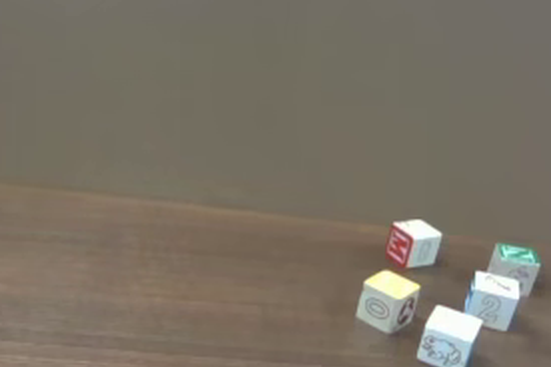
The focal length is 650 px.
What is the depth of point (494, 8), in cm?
51.6
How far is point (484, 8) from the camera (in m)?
0.517
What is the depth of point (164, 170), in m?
0.618
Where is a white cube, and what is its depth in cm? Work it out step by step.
Location: (454, 328)
Edge pixels: (438, 365), (458, 311)
Size in pixels = √((458 - 438)² + (365 - 311)²) = 58 px
Real size ≈ 3.8 cm
Depth = focal length × real size / size in pixels = 650 × 3.8 / 58 = 42.6 cm
